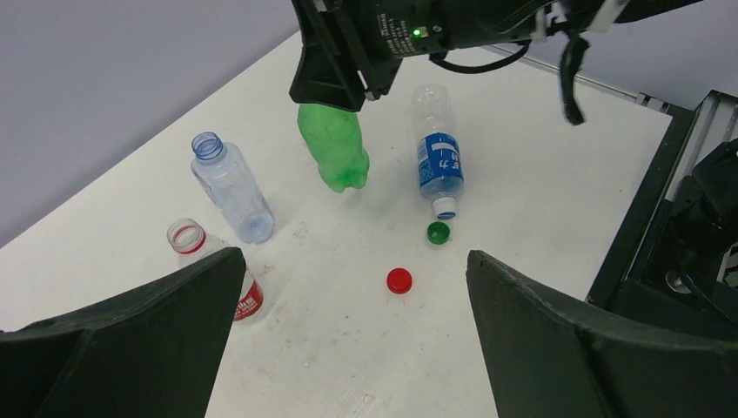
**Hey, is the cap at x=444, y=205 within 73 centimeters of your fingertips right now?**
Yes

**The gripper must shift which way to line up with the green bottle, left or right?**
Left

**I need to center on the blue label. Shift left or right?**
Right

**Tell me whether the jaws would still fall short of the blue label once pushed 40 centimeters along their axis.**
No

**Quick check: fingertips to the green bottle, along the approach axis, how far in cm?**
21.7 centimeters

